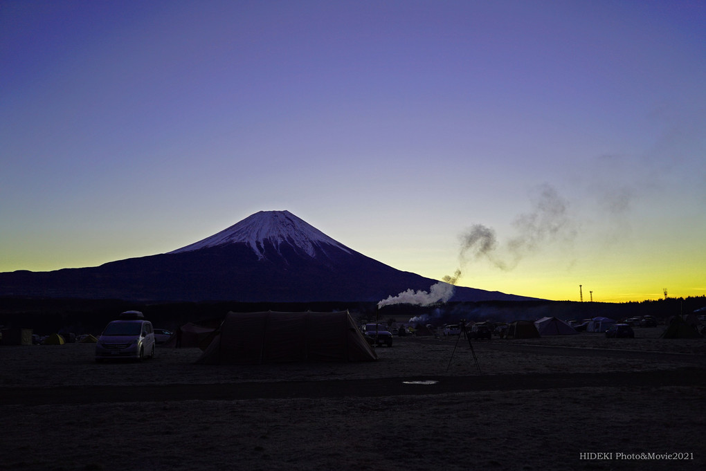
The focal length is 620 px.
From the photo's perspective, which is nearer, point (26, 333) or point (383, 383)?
point (383, 383)

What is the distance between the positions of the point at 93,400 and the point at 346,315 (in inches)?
548

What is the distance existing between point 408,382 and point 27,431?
9806mm

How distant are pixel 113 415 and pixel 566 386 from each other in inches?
408

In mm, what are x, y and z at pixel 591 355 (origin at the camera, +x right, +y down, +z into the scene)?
(10829, 5438, 28219)

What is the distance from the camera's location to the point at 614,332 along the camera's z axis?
48.9 metres

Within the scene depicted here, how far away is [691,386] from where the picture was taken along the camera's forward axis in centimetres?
1452

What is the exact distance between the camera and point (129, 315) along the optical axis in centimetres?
3519

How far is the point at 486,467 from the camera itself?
7.37 metres

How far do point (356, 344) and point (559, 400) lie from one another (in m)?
13.9

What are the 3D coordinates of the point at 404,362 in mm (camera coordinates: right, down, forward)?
(2084, 5119, 25109)

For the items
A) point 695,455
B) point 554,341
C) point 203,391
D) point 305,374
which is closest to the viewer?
point 695,455

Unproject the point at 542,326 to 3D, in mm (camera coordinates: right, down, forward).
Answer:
(18901, 9089, 61812)

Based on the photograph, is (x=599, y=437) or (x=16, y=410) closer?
(x=599, y=437)

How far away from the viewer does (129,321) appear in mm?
27547

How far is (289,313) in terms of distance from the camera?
2734 cm

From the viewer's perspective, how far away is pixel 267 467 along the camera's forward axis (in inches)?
291

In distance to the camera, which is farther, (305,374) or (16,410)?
(305,374)

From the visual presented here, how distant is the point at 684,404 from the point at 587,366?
32.7ft

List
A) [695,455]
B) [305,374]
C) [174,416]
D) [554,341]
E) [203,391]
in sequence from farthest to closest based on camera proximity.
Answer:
[554,341]
[305,374]
[203,391]
[174,416]
[695,455]

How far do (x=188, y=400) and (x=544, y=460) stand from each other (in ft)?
26.5

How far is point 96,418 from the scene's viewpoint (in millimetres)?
10930

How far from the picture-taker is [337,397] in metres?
13.7
